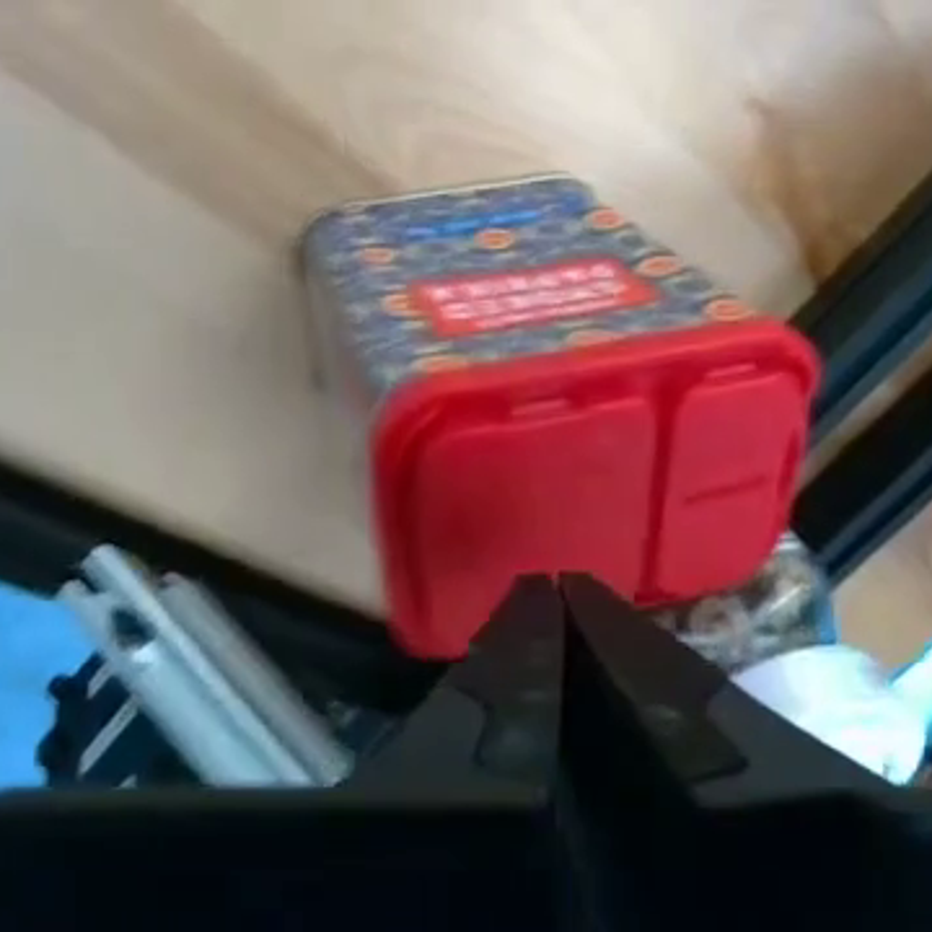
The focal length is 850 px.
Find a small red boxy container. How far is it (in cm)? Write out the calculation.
Pixel: (578, 392)
Opposite edges: (370, 439), (797, 332)
Apparent size = √((797 - 370)² + (439 - 332)²) = 440 px
Real size ≈ 6.0 cm
Distance from the camera = focal length × real size / apparent size = 850 × 6.0 / 440 = 11.6 cm
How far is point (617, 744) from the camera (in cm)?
8.2
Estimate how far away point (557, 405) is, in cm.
10.9
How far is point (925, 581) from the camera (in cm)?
30.4
